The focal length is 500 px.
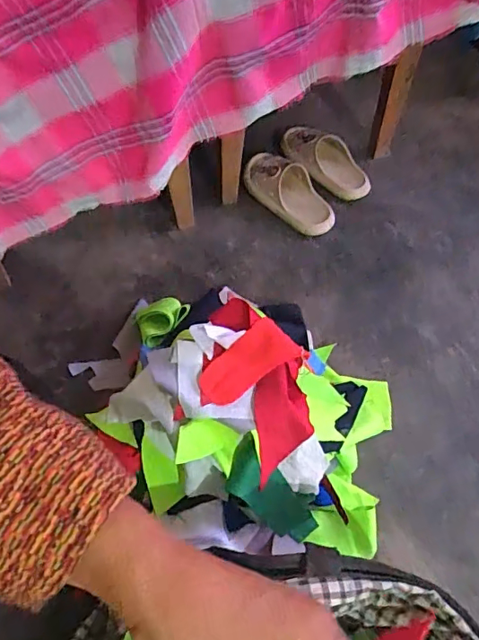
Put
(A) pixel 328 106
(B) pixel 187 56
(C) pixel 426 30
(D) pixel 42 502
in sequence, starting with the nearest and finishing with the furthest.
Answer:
(D) pixel 42 502, (B) pixel 187 56, (C) pixel 426 30, (A) pixel 328 106

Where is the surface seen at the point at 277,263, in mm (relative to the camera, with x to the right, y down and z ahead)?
(70, -104, 928)

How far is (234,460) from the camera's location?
0.59m

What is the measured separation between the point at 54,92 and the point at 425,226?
0.68 meters

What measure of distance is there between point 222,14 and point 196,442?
510mm

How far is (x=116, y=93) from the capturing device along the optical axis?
26.05 inches

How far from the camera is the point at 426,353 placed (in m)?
0.82

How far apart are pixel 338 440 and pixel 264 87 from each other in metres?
0.48

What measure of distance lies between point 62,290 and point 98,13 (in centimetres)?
45.7

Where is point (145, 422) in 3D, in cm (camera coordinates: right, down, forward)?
(-12.2, 13.2, 65.1)

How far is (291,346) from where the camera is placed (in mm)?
624

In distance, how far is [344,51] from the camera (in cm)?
67.9

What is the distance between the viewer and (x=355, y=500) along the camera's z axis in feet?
2.26

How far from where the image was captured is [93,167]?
2.410 feet

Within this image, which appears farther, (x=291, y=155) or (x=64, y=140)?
(x=291, y=155)

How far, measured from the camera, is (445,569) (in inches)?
25.46

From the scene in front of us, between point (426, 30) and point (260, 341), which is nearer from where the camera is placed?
point (260, 341)

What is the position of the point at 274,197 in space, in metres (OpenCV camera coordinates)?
(0.069, -0.237, 0.981)

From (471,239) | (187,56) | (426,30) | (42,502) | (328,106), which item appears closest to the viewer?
(42,502)

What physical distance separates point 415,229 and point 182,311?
1.575 ft

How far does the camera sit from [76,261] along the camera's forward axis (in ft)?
3.06

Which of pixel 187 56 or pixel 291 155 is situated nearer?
pixel 187 56

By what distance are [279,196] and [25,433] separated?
32.33 inches
